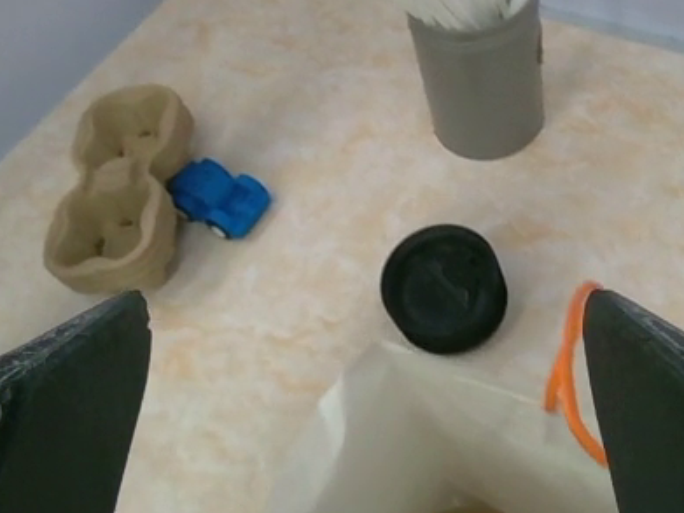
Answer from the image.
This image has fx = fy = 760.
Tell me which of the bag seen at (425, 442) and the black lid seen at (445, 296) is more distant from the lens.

I think the black lid.

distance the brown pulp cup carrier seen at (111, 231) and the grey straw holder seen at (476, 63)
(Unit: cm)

Looks like 36.4 cm.

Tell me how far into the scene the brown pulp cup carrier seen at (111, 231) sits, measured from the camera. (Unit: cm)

The depth is 69.5 cm.

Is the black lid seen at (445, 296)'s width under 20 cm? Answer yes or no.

yes

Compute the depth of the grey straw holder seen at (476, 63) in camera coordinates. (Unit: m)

About 0.609 m from the camera.

